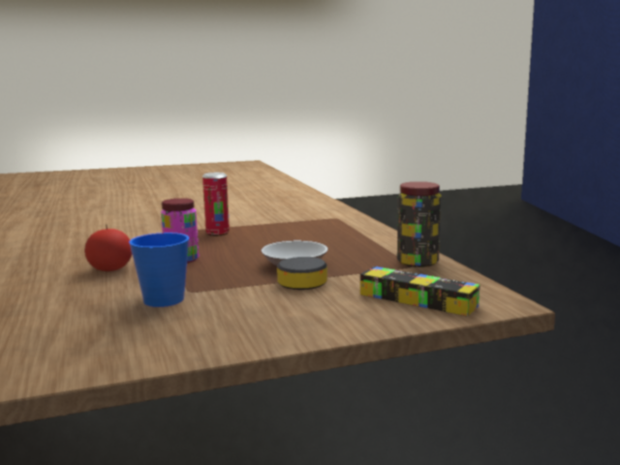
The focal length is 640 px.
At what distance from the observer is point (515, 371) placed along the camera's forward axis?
2547 millimetres

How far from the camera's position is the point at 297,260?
3.631 ft

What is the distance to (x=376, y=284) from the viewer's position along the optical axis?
100.9cm

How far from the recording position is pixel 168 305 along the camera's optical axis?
3.281ft

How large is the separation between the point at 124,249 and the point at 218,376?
0.45m

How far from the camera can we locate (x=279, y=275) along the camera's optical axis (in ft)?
3.53

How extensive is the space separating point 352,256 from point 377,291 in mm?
243

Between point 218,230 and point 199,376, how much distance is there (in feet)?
2.15

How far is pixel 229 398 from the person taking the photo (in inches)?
94.45

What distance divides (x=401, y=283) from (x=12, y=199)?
135.1 cm

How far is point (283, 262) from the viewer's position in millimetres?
1097

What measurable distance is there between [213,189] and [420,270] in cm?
50.0

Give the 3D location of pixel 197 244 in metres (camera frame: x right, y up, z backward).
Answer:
(-0.214, -0.023, -1.230)

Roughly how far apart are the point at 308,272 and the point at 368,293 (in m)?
0.10

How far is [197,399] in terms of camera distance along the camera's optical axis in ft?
7.87

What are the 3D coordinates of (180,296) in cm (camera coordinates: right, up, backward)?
(-20.2, -10.1, -101.2)

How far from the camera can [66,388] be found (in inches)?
29.40

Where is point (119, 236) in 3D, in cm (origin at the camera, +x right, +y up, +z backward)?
(-33.9, -0.8, -116.2)
